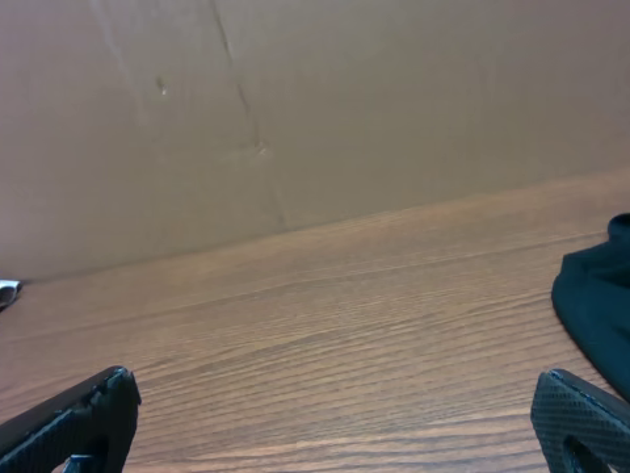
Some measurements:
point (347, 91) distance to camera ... 55.4 cm
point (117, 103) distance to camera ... 58.3 cm
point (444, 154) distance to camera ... 57.9 cm
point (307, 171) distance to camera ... 60.6 cm
